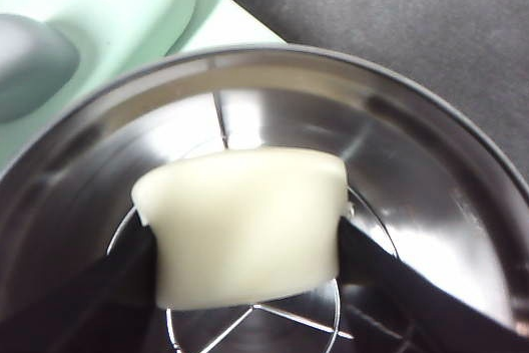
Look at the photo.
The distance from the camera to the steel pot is 4.9 inches.
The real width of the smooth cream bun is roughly 1.7 inches.
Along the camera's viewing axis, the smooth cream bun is 4.0 inches out.
